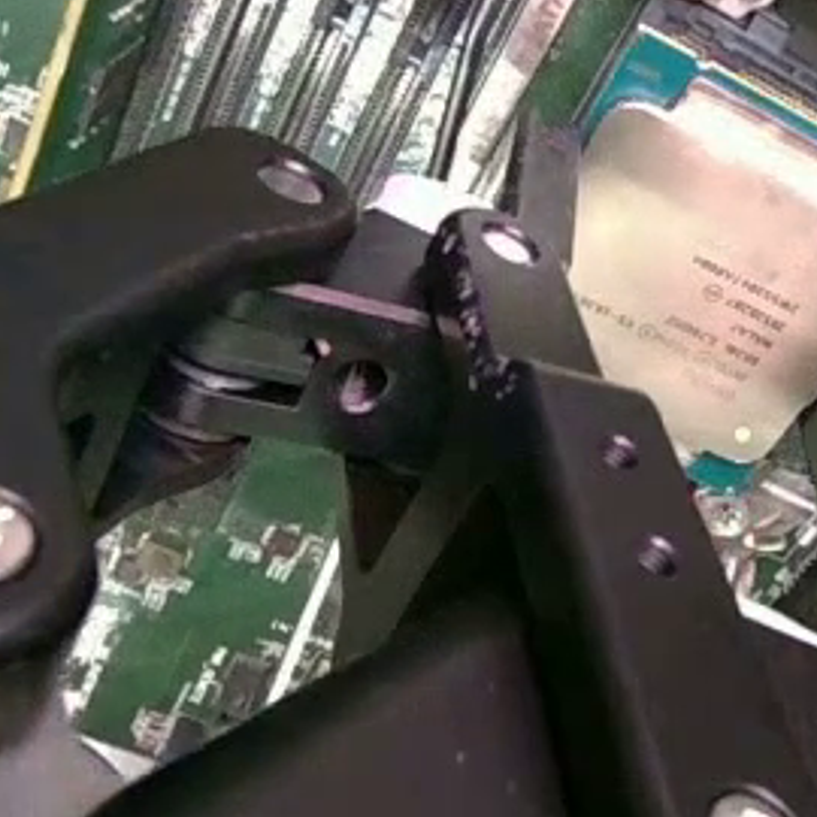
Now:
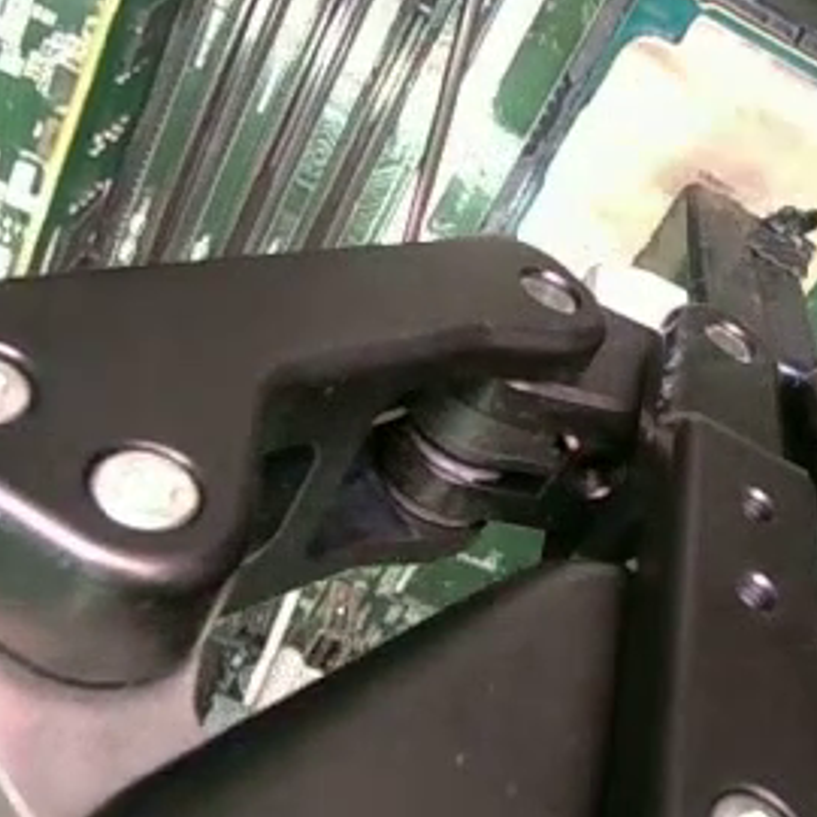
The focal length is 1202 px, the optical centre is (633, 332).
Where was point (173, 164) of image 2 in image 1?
hidden
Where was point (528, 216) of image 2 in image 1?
hidden
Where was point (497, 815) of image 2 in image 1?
on the gripper
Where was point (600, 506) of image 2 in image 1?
moved
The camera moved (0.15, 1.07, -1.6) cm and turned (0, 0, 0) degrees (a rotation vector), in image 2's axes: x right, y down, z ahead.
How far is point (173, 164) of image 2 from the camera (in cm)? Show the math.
Match in image 1: hidden, so can't triangulate
Depth ~ 17.7 cm
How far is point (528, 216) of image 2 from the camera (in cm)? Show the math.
Match in image 1: hidden, so can't triangulate
Depth ~ 17.6 cm
